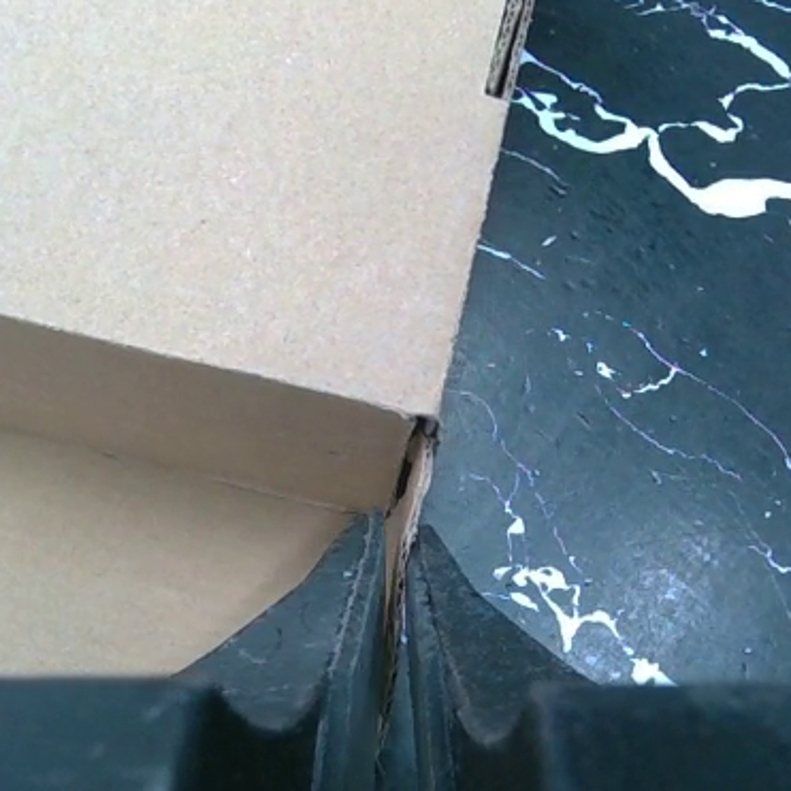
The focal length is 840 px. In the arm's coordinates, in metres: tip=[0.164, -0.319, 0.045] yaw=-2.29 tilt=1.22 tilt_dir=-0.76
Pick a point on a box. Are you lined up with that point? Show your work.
Box: pixel (111, 203)
Where the gripper would land if it went straight down: (379, 576)
Offset right in the image ≈ -0.047 m
Offset up in the image ≈ 0.046 m
Image right, in the arm's axes = (cos(yaw), sin(yaw)) = (cos(-2.29), sin(-2.29)) = (-0.659, -0.752)
Image up, in the arm's axes = (-sin(yaw), cos(yaw)) = (0.752, -0.659)
Move = offset right × image right + offset up × image up = -0.047 × (-0.659, -0.752) + 0.046 × (0.752, -0.659) = (0.066, 0.005) m
New position = tip + move = (0.164, -0.319) + (0.066, 0.005) = (0.230, -0.314) m
Distance to move = √(0.066² + 0.005²) = 0.066 m
Lined up (within 0.02 m)? 0.066 ≥ 0.02, so no
